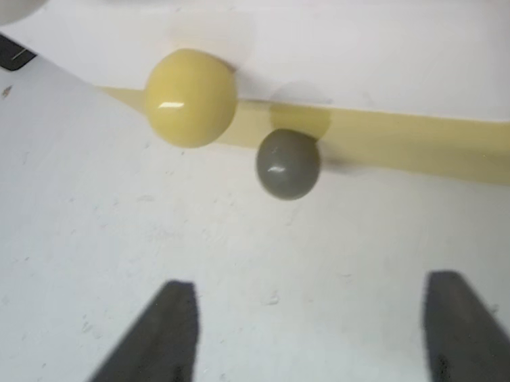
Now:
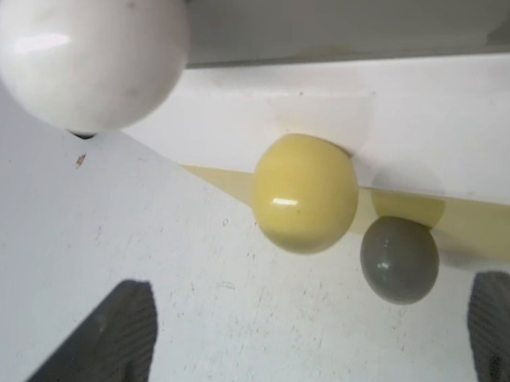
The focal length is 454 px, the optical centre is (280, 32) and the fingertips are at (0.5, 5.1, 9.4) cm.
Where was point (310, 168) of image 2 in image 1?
[194, 76]
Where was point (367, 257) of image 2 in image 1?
[261, 163]
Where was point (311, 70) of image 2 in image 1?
out of view
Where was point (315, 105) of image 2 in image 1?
[192, 21]
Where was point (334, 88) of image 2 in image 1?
[203, 4]
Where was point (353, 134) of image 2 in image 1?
[233, 51]
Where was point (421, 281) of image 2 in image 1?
[304, 180]
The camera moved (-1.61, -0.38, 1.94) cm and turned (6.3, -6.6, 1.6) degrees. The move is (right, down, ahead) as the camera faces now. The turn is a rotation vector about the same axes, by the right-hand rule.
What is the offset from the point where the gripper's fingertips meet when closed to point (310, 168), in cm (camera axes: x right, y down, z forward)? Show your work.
Same point in image 1: (194, 76)
Lens distortion: small
Corrected for the turn = (194, 76) rotated by (-6.3, 6.6, -1.6) degrees = (248, 128)
Disparity in x = 248 - 310 = -62 px
Pixels from centre = 248 - 280 = -32 px
Depth = (focal length · move right - pixels from centre · move ahead) / disparity = (454 · (-1.61) - (-32) · 1.94) / (-62) = (-730.94 - (-62.08)) / (-62) = -668.86 / (-62) = 10.8 cm
Right of the camera ≈ 0.7 cm
Down from the camera ≈ 3.0 cm
Offset = (right, down, depth) - fingertips = (0.7, 3.0, 10.8) - (0.5, 5.1, 9.4) = (0.2, -2.1, 1.4) cm
Between the fingers? no
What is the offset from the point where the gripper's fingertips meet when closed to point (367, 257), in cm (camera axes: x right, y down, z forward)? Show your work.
Same point in image 1: (261, 163)
Lens distortion: small
Corrected for the turn = (261, 163) rotated by (-6.3, 6.6, -1.6) degrees = (318, 219)
Disparity in x = 318 - 367 = -49 px
Pixels from centre = 318 - 280 = 38 px
Depth = (focal length · move right - pixels from centre · move ahead) / disparity = (454 · (-1.61) - 38 · 1.94) / (-49) = (-730.94 - 73.72) / (-49) = -804.66 / (-49) = 16.4 cm
Right of the camera ≈ 3.1 cm
Down from the camera ≈ 7.6 cm
Offset = (right, down, depth) - fingertips = (3.1, 7.6, 16.4) - (0.5, 5.1, 9.4) = (2.6, 2.5, 7.0) cm
Between the fingers? no
